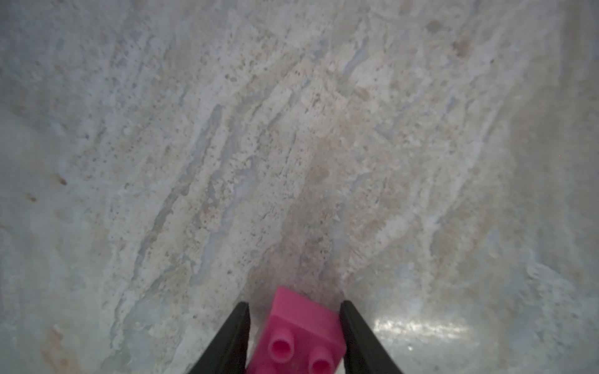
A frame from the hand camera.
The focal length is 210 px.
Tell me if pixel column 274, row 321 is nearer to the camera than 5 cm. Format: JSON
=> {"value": false}
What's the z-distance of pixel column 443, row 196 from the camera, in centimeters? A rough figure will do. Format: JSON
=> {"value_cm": 9}
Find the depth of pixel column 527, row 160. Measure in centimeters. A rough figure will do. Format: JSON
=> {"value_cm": 8}
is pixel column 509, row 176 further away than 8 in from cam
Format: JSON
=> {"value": false}
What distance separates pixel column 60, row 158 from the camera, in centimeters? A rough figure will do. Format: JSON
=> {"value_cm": 11}
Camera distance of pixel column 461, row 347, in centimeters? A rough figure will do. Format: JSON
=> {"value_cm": 9}
